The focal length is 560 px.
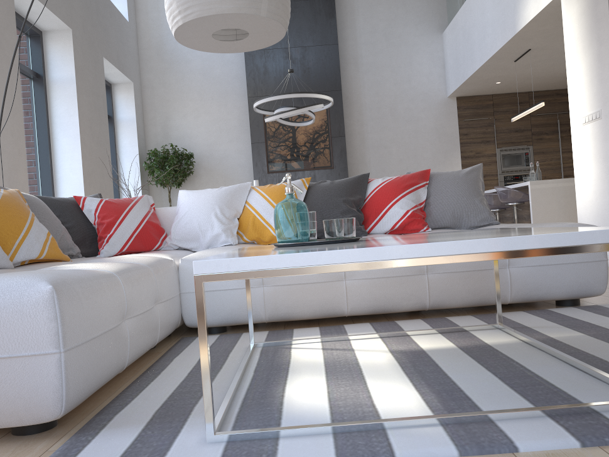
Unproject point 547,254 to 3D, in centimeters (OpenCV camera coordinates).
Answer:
(58, 6, 132)

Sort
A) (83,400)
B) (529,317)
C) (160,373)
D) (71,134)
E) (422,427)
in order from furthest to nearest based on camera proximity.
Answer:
(71,134) → (529,317) → (160,373) → (83,400) → (422,427)

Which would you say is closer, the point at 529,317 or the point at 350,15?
the point at 529,317

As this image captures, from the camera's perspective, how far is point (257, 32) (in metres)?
2.68

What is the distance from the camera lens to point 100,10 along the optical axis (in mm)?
7429

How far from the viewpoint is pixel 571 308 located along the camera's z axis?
8.99ft

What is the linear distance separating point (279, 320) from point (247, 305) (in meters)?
0.46

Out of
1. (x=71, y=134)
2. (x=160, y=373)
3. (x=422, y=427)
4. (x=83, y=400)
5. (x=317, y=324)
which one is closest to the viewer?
(x=422, y=427)

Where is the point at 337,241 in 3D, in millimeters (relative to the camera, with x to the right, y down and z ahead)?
(111, 43, 1877)

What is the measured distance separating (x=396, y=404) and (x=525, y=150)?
338 inches

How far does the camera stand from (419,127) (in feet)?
30.1

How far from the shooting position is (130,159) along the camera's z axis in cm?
870

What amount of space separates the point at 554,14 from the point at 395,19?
3.86 meters

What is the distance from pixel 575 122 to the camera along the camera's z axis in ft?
16.5

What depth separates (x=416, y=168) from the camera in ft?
30.1

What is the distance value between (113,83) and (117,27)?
2.92 ft

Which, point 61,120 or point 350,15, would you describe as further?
point 350,15

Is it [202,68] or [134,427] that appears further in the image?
[202,68]

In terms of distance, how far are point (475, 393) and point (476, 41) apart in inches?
273

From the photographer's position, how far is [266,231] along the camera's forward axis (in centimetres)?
338

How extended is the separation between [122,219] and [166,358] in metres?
1.32

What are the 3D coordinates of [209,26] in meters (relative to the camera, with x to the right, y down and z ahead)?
(-0.44, -0.93, 2.56)

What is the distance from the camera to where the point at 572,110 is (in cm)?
506
